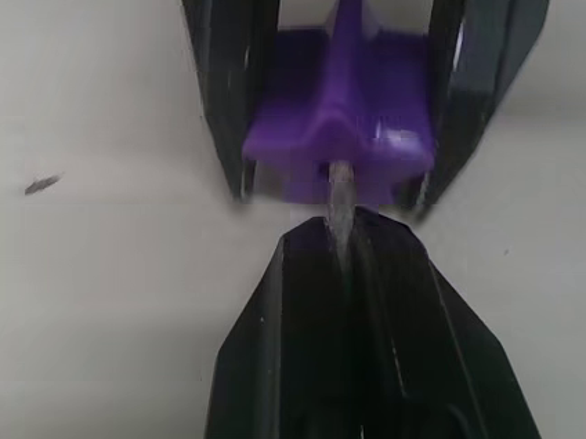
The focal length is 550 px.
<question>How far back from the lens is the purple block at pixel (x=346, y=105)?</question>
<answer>86 millimetres</answer>
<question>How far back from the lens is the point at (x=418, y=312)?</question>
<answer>66 millimetres</answer>
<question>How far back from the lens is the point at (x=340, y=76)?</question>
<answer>89 millimetres</answer>
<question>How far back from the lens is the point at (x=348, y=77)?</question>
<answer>89 millimetres</answer>
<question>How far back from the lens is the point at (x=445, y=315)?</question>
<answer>67 millimetres</answer>
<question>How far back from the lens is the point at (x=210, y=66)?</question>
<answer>89 millimetres</answer>
